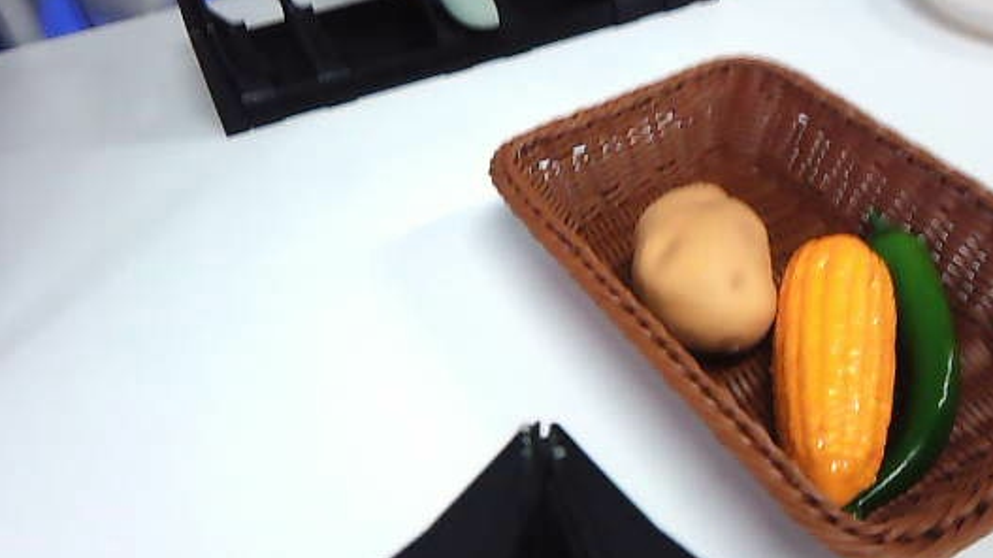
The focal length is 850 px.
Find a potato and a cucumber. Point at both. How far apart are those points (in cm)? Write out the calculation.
Potato: pixel (701, 266), depth ≈ 38.0 cm
Cucumber: pixel (924, 357), depth ≈ 37.9 cm
Gap across the image ≈ 10.5 cm
Depth gap = 38.0 - 37.9 = 0.1 cm
Total distance = √(gap across the image² + depth gap²) = √(10.5² + 0.1²) = 10.5 cm
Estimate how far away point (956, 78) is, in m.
0.60
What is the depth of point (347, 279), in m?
0.49
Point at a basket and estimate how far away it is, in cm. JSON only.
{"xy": [669, 138], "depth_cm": 51.0}
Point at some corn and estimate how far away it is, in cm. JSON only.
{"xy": [833, 361], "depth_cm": 35.6}
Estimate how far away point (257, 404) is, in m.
0.43
